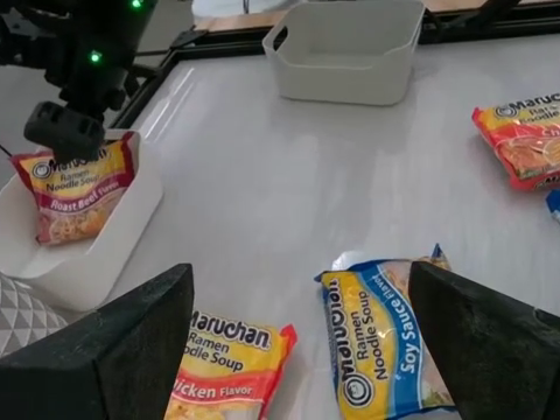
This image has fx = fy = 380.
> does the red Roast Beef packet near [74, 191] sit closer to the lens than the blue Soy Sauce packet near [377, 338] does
Nope
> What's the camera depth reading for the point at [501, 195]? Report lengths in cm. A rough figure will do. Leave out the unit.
38
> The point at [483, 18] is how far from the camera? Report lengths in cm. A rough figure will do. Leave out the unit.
55
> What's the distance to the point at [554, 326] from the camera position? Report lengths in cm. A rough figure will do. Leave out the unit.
7
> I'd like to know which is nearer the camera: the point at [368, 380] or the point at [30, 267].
point at [368, 380]
